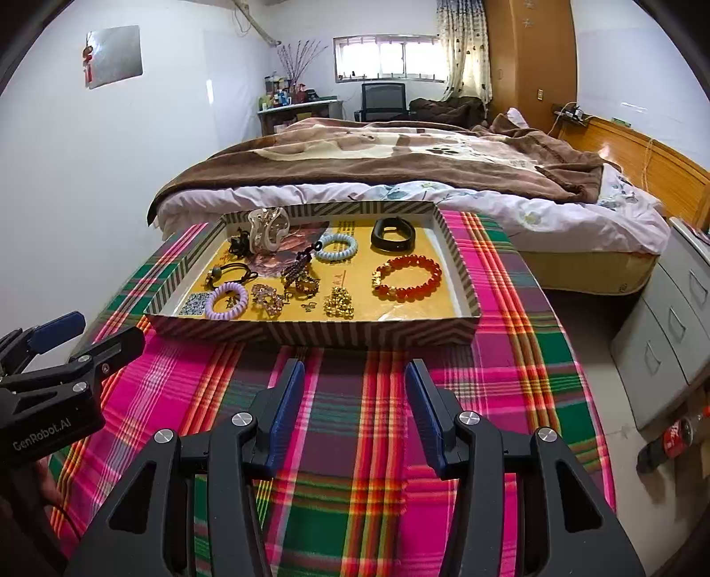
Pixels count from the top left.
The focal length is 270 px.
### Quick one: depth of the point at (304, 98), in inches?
around 85.7 in

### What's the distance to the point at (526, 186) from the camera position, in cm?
around 68.1 cm

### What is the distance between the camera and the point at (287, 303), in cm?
around 26.8 cm

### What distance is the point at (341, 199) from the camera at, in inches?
around 25.0 in

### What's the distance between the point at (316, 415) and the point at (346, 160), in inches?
around 33.6 in

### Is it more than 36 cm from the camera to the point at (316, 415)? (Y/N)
N

